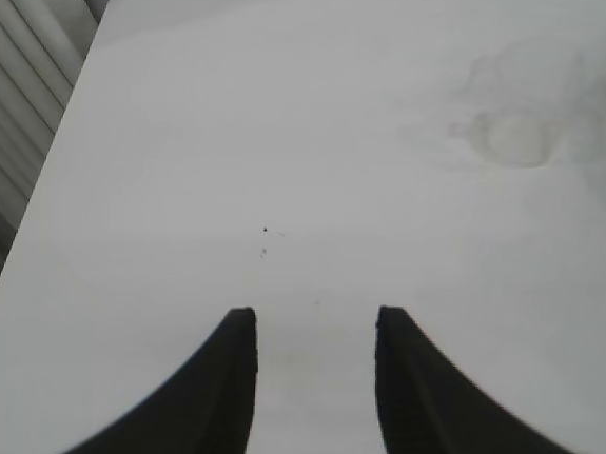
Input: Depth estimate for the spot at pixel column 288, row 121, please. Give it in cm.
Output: about 48.5 centimeters
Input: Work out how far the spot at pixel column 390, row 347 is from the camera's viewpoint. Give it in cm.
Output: about 10.2 centimeters
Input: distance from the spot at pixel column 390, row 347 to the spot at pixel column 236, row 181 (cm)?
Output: about 36.2 centimeters
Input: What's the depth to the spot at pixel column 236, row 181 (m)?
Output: about 0.452 meters
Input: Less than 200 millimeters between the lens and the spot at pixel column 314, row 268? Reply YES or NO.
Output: NO
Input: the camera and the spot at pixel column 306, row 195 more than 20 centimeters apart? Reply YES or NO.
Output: YES
